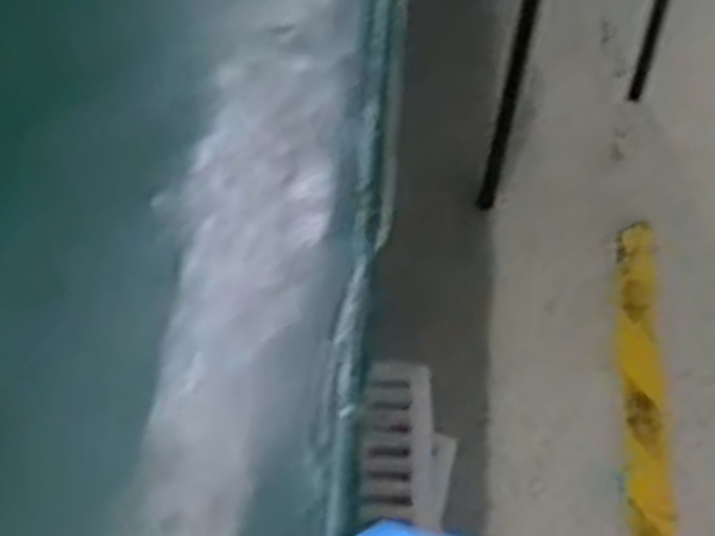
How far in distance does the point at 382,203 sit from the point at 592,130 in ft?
3.439

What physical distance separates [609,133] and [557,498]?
1.590ft

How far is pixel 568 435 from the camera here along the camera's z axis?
1242 millimetres

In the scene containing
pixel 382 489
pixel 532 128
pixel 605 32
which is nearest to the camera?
pixel 382 489

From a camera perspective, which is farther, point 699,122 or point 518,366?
point 699,122

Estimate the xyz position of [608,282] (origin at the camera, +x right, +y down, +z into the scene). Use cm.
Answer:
(27.5, 1.7, 135.2)

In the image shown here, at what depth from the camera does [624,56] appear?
1.551 m

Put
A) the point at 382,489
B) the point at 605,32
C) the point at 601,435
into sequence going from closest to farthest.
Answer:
the point at 382,489
the point at 601,435
the point at 605,32

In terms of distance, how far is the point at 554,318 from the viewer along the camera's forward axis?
131.4cm

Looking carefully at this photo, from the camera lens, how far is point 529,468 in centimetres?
122.2

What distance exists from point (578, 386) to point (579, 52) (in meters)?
0.462

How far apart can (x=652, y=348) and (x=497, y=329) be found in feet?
0.532

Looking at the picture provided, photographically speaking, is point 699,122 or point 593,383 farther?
point 699,122

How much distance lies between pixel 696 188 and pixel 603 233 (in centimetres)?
13.9

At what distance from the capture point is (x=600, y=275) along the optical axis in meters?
1.354

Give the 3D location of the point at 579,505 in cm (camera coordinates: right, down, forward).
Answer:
(21.6, 23.4, 118.9)

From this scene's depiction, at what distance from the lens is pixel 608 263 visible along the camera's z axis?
53.61 inches

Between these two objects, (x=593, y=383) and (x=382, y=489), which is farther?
(x=593, y=383)

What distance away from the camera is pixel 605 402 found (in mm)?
1267

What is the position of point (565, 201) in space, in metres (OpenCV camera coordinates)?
(0.235, -0.075, 1.394)

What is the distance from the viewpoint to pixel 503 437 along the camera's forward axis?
1248 mm

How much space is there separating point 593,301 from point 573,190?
14.5 centimetres

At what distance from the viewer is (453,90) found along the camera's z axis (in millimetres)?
1551
